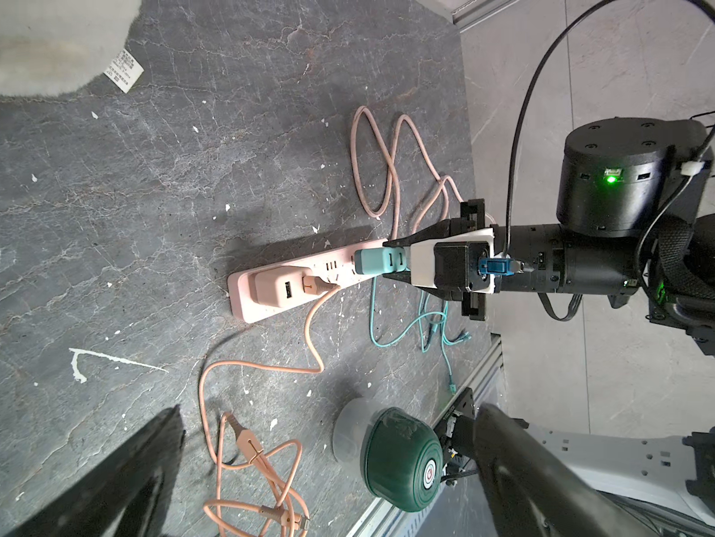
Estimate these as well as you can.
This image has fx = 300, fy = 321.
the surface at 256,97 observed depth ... 29.4 cm
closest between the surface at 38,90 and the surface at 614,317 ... the surface at 38,90
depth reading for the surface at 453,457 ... 59.4 cm
